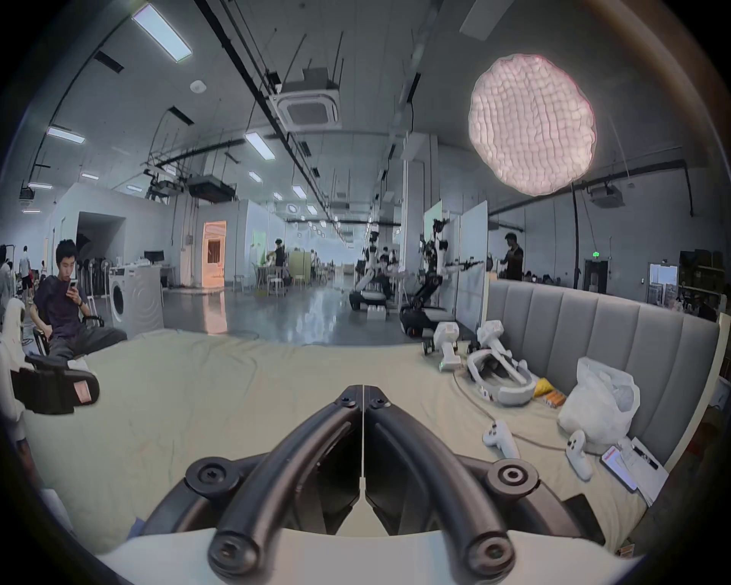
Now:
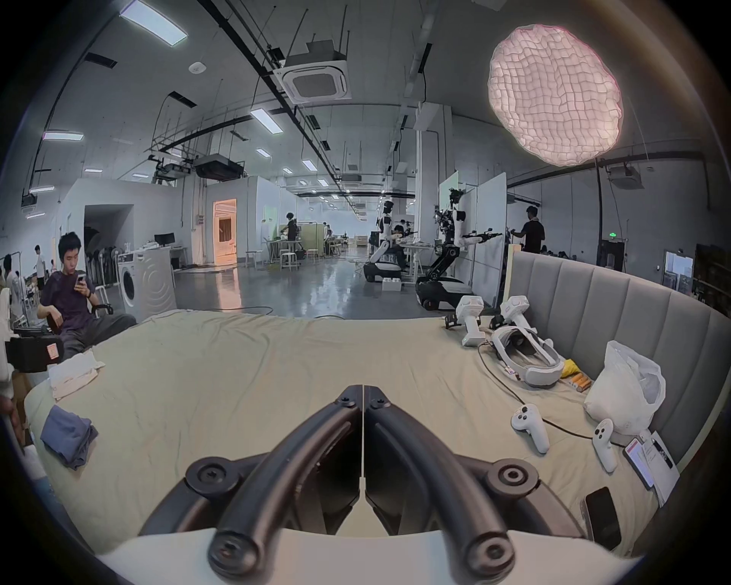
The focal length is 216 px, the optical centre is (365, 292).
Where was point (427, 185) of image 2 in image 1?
[413, 214]
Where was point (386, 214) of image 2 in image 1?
[372, 243]
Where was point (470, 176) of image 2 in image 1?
[455, 204]
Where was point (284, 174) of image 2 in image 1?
[275, 199]
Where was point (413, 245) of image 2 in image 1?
[398, 274]
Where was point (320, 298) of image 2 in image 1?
[306, 325]
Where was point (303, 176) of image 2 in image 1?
[292, 202]
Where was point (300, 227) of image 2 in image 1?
[287, 253]
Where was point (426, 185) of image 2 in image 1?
[412, 214]
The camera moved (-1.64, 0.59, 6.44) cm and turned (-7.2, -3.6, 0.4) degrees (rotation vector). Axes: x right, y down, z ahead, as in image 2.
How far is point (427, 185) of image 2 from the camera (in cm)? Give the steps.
In image 1: (413, 214)
Lens distortion: too large to triangulate
Depth ≈ 530.9 cm
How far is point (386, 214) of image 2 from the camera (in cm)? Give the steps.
In image 1: (372, 243)
Lens distortion: small
Without the rotation = (372, 243) rotated by (7.2, 3.6, -0.4) degrees = (386, 213)
Parallax in y = 213 - 214 = -1 px, too small to triangulate
Depth ≈ 384.5 cm
